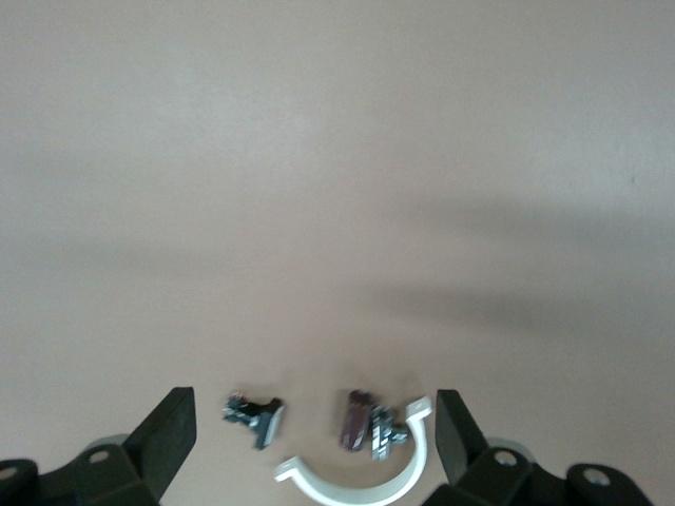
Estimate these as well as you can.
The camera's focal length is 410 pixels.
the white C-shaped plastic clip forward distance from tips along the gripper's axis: 29.6 cm
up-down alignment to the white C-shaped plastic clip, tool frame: down 23.9 cm
